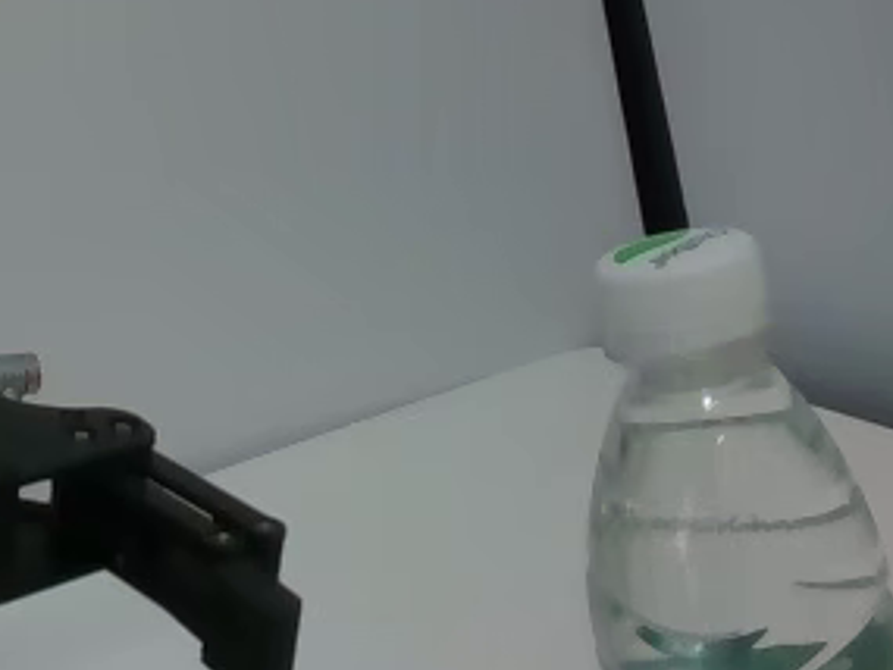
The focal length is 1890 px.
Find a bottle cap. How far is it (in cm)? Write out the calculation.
Pixel: (684, 292)
Edge pixels: (604, 307), (764, 277)
Size in pixels = sqrt((764 - 604)^2 + (307 - 277)^2) = 163 px
True size ≈ 3.0 cm
Distance = focal length * true size / size in pixels = 1890 * 3.0 / 163 = 34.8 cm
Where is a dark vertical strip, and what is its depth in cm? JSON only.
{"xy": [662, 198], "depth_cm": 91.6}
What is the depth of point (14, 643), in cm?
73.2
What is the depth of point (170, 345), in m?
0.860
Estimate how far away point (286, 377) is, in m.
0.880
